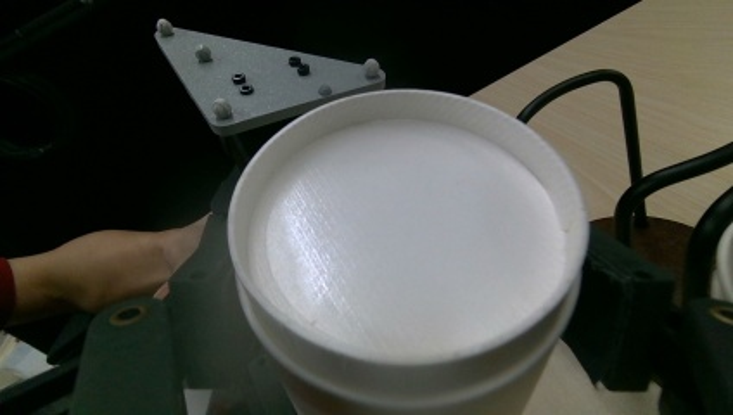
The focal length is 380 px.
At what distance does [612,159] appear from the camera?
0.317 meters

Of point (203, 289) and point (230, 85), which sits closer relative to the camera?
point (203, 289)

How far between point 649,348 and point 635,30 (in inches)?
20.95

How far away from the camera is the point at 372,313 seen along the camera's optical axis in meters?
0.062

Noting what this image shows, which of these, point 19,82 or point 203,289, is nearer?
point 203,289

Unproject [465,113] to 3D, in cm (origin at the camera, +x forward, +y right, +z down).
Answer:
(8.3, 2.2, -2.1)

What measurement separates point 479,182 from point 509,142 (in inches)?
0.47

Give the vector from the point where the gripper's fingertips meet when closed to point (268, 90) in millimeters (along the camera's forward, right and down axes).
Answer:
(28, -45, -52)

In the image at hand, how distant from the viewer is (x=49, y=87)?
3.152 ft

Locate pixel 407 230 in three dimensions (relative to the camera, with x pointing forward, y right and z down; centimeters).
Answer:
(7.1, 0.8, 0.4)

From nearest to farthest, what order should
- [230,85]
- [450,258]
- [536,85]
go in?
1. [450,258]
2. [230,85]
3. [536,85]

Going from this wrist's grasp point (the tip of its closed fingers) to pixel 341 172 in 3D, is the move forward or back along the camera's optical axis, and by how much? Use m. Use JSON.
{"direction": "back", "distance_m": 0.033}

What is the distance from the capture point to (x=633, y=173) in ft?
0.739

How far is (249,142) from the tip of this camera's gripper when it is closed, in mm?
67

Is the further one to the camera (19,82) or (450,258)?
(19,82)

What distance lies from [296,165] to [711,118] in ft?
1.234

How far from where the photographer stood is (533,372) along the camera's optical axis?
6.5cm

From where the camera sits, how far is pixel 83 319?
399 millimetres

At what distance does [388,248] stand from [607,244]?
0.047m

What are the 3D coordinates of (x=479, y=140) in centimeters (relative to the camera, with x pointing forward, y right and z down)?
(8.2, 2.5, -1.5)

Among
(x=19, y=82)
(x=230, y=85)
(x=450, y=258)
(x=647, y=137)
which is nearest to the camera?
(x=450, y=258)

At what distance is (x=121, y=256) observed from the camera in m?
0.330

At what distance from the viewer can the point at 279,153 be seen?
7.9 cm

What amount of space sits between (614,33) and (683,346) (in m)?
0.538

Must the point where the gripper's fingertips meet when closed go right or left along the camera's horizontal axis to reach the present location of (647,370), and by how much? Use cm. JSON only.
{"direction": "right", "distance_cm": 4.6}

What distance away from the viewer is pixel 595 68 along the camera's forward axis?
43.1 cm

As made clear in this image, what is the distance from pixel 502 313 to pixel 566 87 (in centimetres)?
18.0
